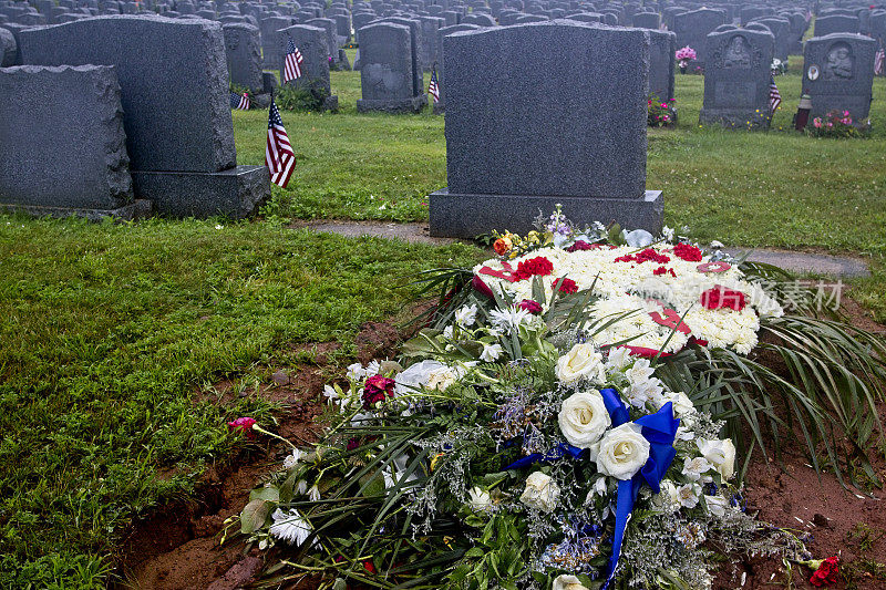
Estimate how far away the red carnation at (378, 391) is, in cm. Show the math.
Opposite edges: (373, 375), (373, 407)
Physical span ≈ 10.2 cm
Span in pixels = 407 − 375 = 32 px
Focal length ≈ 740 px
Depth = focal length × physical span ÷ span in pixels = 740 × 10.2 ÷ 32 = 235.9 cm
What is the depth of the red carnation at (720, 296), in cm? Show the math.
Opposite edges: (700, 297), (745, 299)
Physical span ≈ 18.2 cm
Span in pixels = √((745 − 700)² + (299 − 297)²) = 45 px
Depth = focal length × physical span ÷ span in pixels = 740 × 18.2 ÷ 45 = 299.3 cm
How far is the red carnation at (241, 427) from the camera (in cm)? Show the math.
Opposite edges: (229, 423), (255, 423)
Physical span ≈ 9.9 cm
Span in pixels = 255 − 229 = 26 px
Depth = focal length × physical span ÷ span in pixels = 740 × 9.9 ÷ 26 = 281.8 cm
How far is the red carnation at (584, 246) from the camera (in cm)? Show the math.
Opposite edges: (565, 249), (599, 245)
Physical span ≈ 17.7 cm
Span in pixels = √((599 − 565)² + (249 − 245)²) = 34 px
Depth = focal length × physical span ÷ span in pixels = 740 × 17.7 ÷ 34 = 385.2 cm
